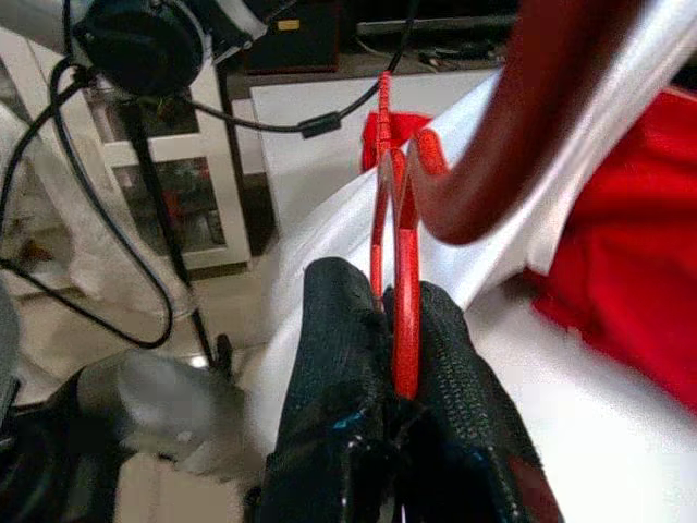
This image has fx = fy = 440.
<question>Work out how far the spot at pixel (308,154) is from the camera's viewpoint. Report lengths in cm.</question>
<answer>Approximately 53.0 centimetres.</answer>
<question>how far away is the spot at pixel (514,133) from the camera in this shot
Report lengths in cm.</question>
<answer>It's 4.5 centimetres away.</answer>
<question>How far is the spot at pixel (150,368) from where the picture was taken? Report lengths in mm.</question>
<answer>Estimated at 398 millimetres.</answer>
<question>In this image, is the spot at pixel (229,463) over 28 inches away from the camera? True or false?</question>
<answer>False</answer>
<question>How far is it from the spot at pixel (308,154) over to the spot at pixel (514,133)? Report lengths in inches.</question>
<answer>Just about 19.7 inches.</answer>
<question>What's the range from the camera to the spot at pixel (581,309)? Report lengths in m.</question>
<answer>Around 0.301 metres.</answer>
